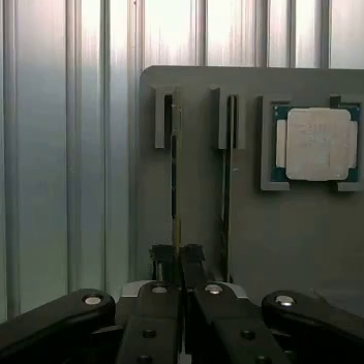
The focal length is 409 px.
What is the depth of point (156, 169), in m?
0.254
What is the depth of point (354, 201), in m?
0.256
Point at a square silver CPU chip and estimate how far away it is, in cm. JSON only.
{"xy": [319, 145], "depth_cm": 24.1}
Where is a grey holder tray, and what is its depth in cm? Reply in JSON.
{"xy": [293, 234], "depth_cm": 25.5}
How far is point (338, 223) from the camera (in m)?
0.256
